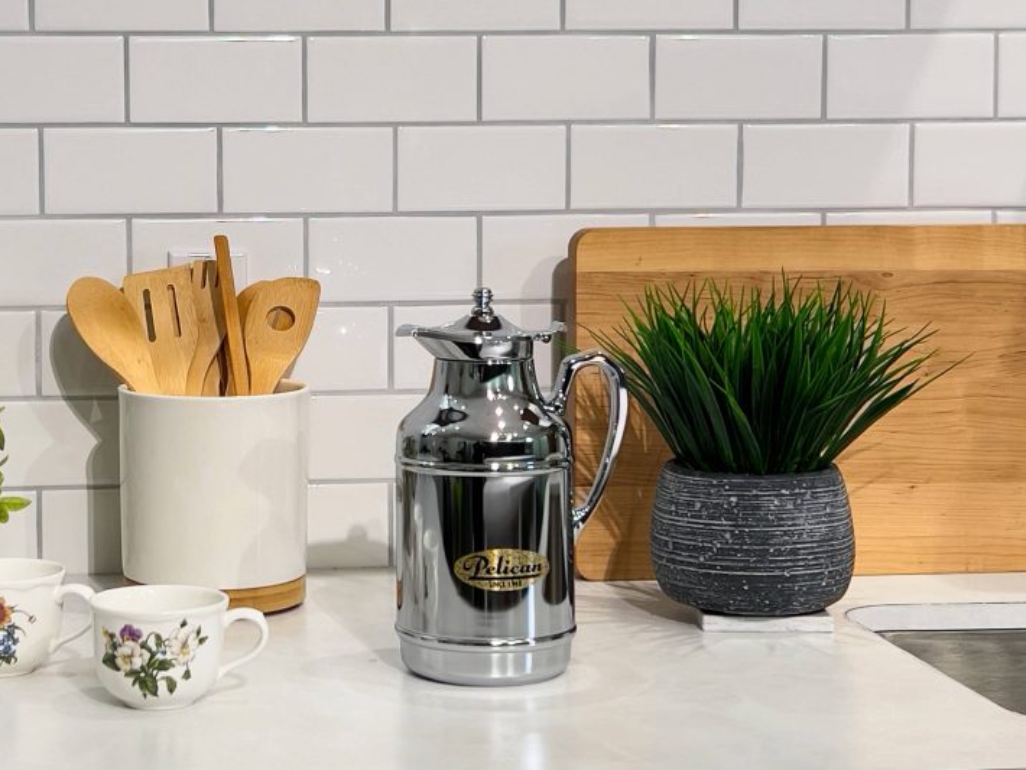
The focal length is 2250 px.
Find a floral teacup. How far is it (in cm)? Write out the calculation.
Location: (165, 642)
Endpoints: (96, 650), (269, 630)
Size in the image = sqrt((269 - 96)^2 + (650 - 630)^2) = 174 px
Real size ≈ 12.2 cm
Distance = focal length * real size / size in the image = 2250 * 12.2 / 174 = 157.8 cm
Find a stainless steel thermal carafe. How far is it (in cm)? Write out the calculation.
Location: (490, 504)
Endpoints: (479, 682), (490, 295)
Size in the image = sqrt((490 - 479)^2 + (682 - 295)^2) = 387 px
Real size ≈ 28.2 cm
Distance = focal length * real size / size in the image = 2250 * 28.2 / 387 = 164.0 cm
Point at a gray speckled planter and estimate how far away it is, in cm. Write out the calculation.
Location: (753, 541)
Endpoints: (652, 533), (854, 548)
Size in the image = sqrt((854 - 652)^2 + (548 - 533)^2) = 203 px
Real size ≈ 15.8 cm
Distance = focal length * real size / size in the image = 2250 * 15.8 / 203 = 175.1 cm
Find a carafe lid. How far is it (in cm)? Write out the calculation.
Location: (480, 335)
Endpoints: (395, 334), (559, 331)
Size in the image = sqrt((559 - 395)^2 + (334 - 331)^2) = 164 px
Real size ≈ 12.1 cm
Distance = focal length * real size / size in the image = 2250 * 12.1 / 164 = 166.0 cm
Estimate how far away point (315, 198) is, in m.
1.961
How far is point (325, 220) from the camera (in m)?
1.964
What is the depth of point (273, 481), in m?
1.805
